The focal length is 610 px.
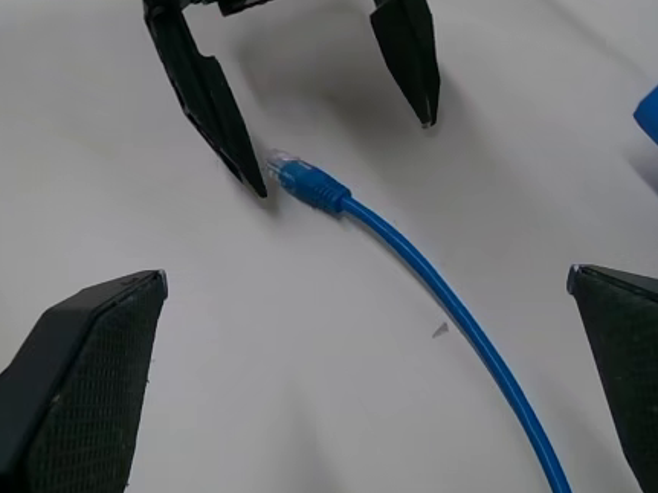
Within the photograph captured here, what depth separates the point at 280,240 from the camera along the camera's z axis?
0.22 meters

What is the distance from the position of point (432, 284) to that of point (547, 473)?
67 millimetres

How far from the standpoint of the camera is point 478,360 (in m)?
0.20

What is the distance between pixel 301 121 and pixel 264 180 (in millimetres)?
34

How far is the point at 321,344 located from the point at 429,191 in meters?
0.07

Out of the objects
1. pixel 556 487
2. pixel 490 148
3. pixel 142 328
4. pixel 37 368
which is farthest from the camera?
pixel 490 148

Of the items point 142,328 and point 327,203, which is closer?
point 142,328

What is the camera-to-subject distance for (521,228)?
0.22m

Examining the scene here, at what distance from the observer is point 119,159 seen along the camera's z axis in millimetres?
248

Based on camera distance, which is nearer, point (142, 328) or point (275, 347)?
point (142, 328)

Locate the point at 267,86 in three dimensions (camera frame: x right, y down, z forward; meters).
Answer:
(-0.027, -0.071, 0.264)

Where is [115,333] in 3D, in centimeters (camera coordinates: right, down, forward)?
(-2.8, 1.2, 7.9)

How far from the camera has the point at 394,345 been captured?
0.20 meters

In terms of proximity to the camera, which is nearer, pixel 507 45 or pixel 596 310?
pixel 596 310

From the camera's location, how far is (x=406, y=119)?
0.826 ft

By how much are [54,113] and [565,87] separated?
22.5cm

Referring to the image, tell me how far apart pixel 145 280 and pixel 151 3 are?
0.14 meters

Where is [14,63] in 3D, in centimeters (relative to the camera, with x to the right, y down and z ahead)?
(-15.4, -9.0, 28.5)

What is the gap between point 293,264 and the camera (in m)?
0.22

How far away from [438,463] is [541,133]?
139 millimetres

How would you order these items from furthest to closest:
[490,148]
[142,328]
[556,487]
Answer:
1. [490,148]
2. [556,487]
3. [142,328]

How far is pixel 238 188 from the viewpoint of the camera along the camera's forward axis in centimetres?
23.6

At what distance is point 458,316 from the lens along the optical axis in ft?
0.65
